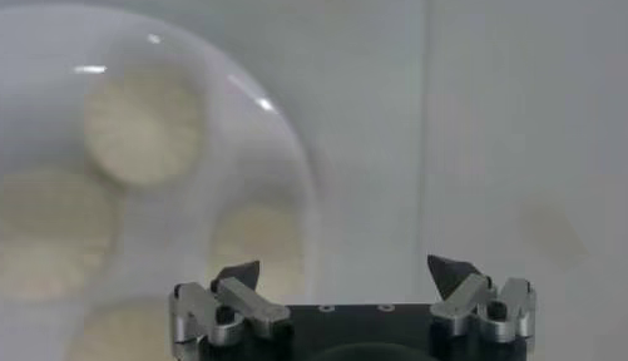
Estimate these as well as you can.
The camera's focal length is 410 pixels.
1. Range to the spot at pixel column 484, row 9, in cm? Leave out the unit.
40
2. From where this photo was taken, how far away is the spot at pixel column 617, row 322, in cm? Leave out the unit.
33
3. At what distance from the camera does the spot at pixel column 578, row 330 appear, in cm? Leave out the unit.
33
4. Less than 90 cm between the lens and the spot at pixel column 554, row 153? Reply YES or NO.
YES.
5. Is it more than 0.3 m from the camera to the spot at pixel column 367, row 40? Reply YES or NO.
YES.
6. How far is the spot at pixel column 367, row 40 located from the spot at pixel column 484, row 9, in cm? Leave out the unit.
12
